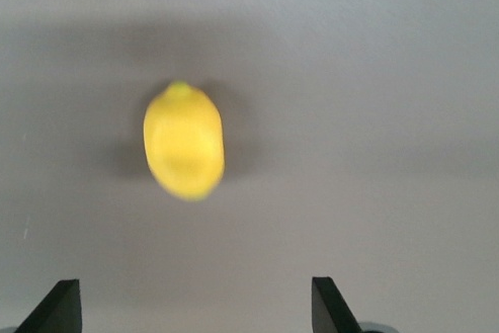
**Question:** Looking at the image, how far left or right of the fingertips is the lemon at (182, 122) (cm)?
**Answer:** To be in line with the lemon at (182, 122), the fingertips should slide 1.6 cm left.

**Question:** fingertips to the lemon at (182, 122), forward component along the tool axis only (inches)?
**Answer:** Along the tool axis, the lemon at (182, 122) sits beyond the tool tip by 5.0 in.

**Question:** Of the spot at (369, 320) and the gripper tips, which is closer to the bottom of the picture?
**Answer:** The spot at (369, 320) is closer to the bottom edge than the gripper tips.

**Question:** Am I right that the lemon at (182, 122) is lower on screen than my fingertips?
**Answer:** No.

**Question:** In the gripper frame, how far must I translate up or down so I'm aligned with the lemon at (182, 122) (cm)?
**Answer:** The up/down move of the end effector in its own frame that lines it up with the lemon at (182, 122) is 5.9 cm up.

